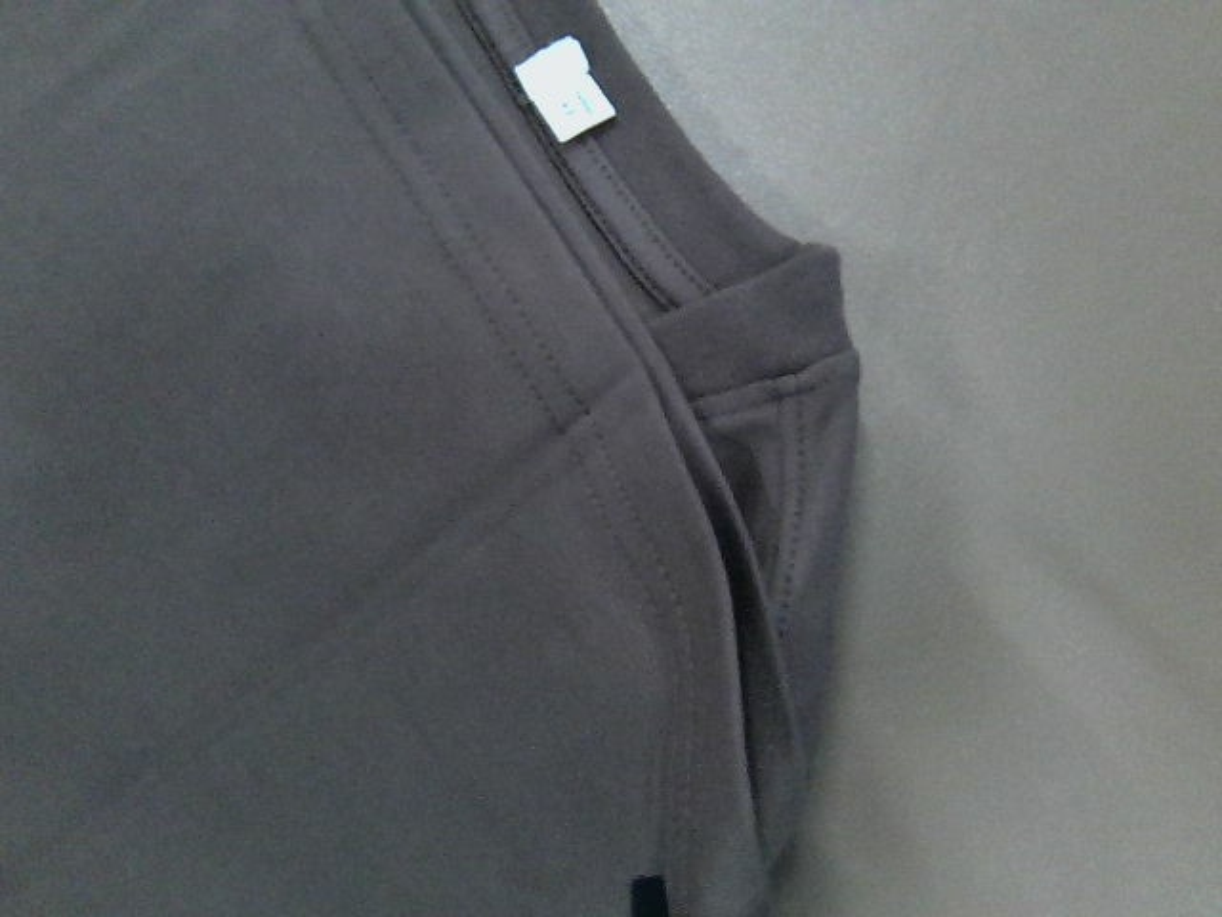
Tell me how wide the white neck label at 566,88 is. 1.2 cm
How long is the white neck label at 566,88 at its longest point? 1.9 cm
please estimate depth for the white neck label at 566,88 17.2 cm
